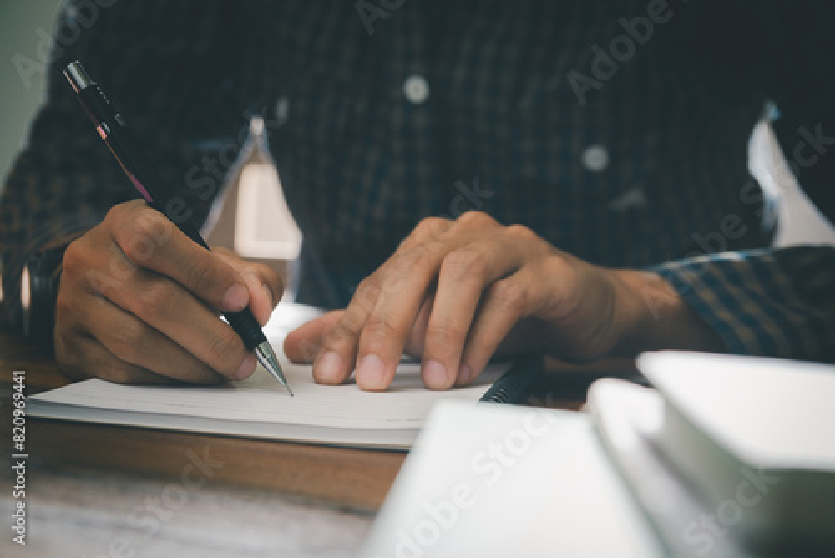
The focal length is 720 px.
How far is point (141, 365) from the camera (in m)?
0.272
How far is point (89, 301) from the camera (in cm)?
29.0
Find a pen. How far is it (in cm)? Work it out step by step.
Position in the image: (161, 197)
Edge pixels: (70, 64), (291, 395)
Size in the image = √((291 - 70)² + (395 - 64)²) = 398 px
Actual size ≈ 15.3 cm
Depth = focal length · actual size / size in the image = 720 · 15.3 / 398 = 27.7 cm
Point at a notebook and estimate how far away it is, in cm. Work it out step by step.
Position in the image: (284, 410)
Edge pixels: (29, 410), (525, 390)
Size in the image = √((525 - 29)² + (410 - 390)²) = 496 px
Actual size ≈ 16.4 cm
Depth = focal length · actual size / size in the image = 720 · 16.4 / 496 = 23.8 cm
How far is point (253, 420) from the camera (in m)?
0.227
